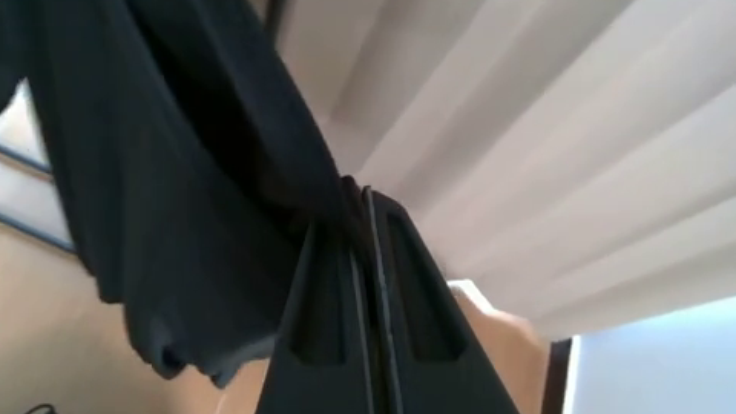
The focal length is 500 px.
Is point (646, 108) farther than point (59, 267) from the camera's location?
No

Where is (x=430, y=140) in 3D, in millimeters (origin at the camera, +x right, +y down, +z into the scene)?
(115, -126, 968)

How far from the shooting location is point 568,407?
4.195ft

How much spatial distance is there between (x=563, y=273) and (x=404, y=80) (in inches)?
28.86

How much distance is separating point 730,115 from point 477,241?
0.609m

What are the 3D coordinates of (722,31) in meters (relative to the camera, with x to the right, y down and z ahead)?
(0.430, -0.213, 0.653)

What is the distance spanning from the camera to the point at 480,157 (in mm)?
976

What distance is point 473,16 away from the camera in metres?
0.720

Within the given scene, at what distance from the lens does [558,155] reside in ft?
3.025

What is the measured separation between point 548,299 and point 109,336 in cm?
115.9

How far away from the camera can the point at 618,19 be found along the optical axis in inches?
26.13

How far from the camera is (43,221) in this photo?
45.32 inches

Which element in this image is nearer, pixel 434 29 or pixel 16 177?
pixel 434 29

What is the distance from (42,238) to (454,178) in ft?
3.232

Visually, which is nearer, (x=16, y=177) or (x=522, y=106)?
(x=522, y=106)

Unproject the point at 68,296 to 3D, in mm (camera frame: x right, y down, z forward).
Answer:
(-714, 213, 1100)

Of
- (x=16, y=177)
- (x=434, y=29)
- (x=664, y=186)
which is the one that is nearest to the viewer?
(x=434, y=29)

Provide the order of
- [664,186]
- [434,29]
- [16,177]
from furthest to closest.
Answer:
[16,177] > [664,186] > [434,29]

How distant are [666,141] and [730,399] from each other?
482 mm

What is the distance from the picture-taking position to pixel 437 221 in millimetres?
1250

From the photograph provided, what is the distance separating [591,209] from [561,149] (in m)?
0.203

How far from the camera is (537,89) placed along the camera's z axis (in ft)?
2.609

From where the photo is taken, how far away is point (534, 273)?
1.327m
